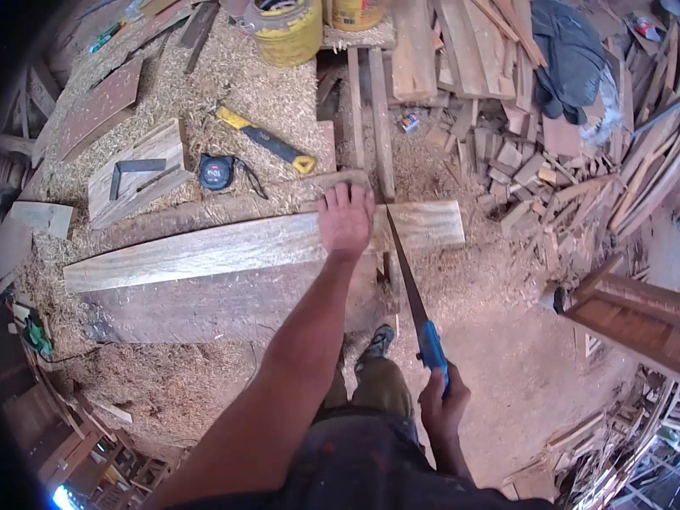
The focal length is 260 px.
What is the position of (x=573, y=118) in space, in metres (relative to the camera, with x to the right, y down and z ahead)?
(0.757, -0.478, 0.511)

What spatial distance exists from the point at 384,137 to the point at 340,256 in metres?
0.319

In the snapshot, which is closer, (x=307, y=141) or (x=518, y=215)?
(x=307, y=141)

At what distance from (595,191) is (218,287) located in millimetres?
1623

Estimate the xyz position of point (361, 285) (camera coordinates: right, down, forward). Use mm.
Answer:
(48, 67, 580)

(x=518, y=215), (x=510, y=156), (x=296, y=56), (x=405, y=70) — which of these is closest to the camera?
(x=296, y=56)

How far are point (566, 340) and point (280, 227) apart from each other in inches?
80.63

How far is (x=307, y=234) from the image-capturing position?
0.531 metres

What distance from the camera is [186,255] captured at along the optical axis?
52.8 cm

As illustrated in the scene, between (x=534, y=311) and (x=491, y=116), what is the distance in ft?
3.985

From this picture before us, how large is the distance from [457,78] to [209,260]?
0.763 metres

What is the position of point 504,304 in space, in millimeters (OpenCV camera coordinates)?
(938, 285, 1267)

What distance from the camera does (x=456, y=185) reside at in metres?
0.958

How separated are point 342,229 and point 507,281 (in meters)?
1.031

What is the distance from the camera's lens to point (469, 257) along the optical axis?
0.989 m

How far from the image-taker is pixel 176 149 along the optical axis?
1.515ft

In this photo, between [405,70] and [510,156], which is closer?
[405,70]

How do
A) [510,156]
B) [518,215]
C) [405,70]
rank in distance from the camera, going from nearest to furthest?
[405,70]
[510,156]
[518,215]

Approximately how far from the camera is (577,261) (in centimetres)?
113.7

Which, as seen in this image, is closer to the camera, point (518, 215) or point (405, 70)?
point (405, 70)

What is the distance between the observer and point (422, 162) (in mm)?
1005

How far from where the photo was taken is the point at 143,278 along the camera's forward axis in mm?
532

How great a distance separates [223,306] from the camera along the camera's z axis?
574 mm
